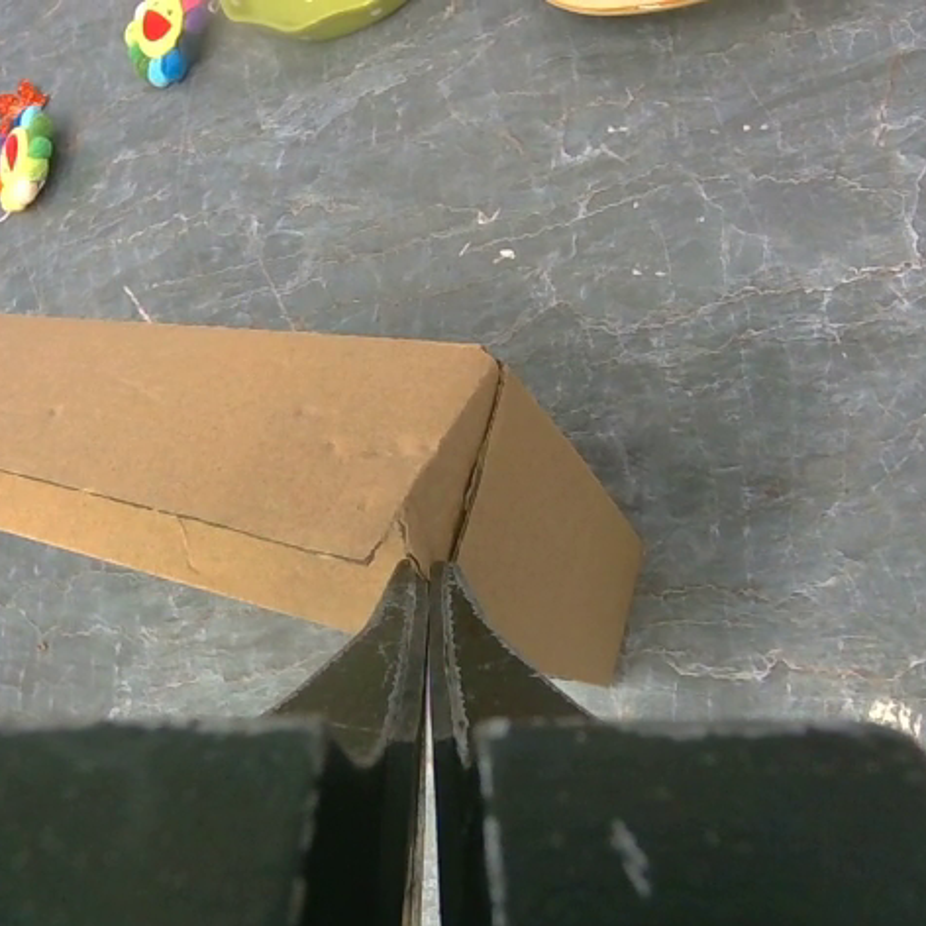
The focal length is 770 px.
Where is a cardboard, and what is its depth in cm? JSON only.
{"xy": [269, 469], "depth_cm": 15.0}
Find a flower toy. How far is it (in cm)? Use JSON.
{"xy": [163, 30], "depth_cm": 48.2}
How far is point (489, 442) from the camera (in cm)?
15.8
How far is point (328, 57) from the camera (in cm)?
44.3
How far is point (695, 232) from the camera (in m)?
0.333
